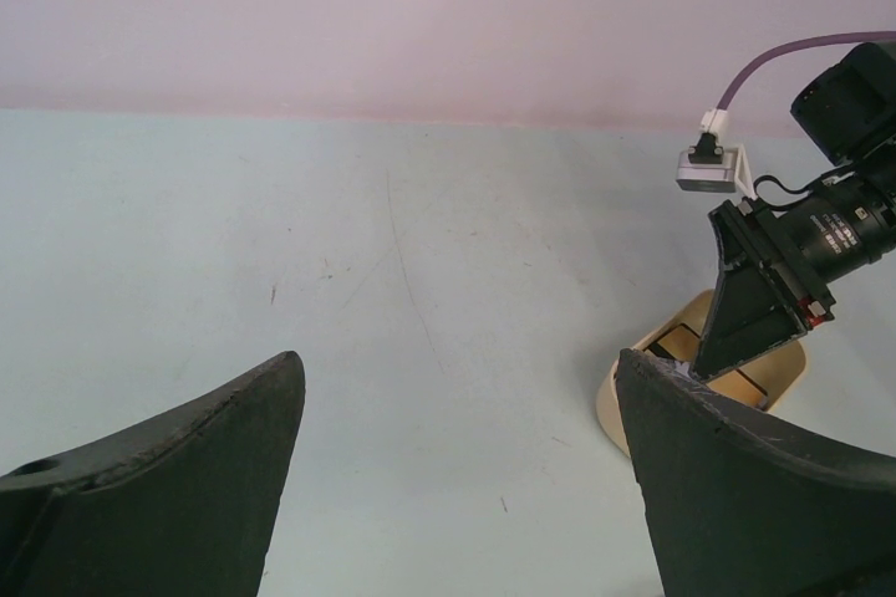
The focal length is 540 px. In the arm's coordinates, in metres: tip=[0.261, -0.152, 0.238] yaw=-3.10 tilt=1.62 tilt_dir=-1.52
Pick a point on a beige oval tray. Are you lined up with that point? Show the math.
Beige oval tray: at (775, 370)
Going straight down, the gripper lands at: (399, 589)
Gap right in the image ≈ 0.297 m
Gap up in the image ≈ 0.168 m
Image right, in the arm's axes = (cos(yaw), sin(yaw)) = (cos(-3.10), sin(-3.10)) = (-0.999, -0.042)
Image up, in the arm's axes = (-sin(yaw), cos(yaw)) = (0.042, -0.999)
Move = gap right * image right + gap up * image up = 0.297 * (-0.999, -0.042) + 0.168 * (0.042, -0.999) = (-0.290, -0.180) m
Target = tip + move = (0.261, -0.152) + (-0.290, -0.180) = (-0.029, -0.332) m
Length of the move = sqrt((-0.290)^2 + (-0.180)^2) = 0.341 m
Lined up (within 0.02 m)? 0.341 >= 0.02, so no
